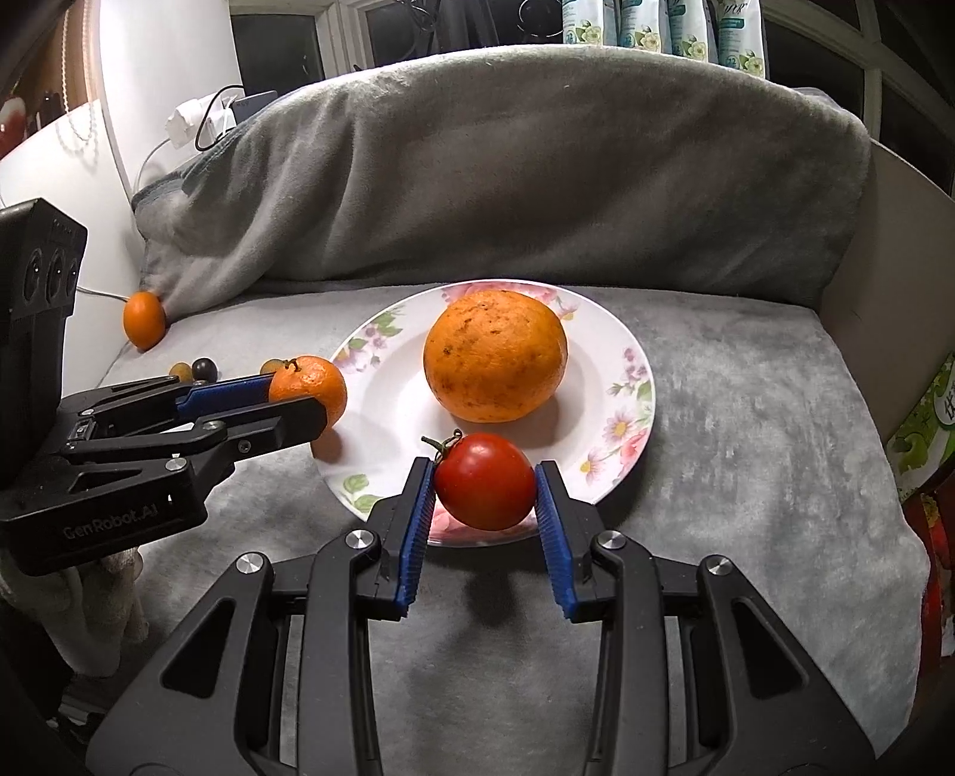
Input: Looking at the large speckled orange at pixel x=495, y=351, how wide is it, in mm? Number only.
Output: 68
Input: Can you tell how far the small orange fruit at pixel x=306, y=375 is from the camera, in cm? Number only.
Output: 14.4
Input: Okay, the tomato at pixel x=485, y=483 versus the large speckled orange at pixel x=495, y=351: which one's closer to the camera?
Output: tomato
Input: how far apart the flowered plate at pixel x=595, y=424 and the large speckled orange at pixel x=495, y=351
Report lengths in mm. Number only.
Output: 62
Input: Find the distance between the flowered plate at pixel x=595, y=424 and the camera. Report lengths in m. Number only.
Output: 0.172
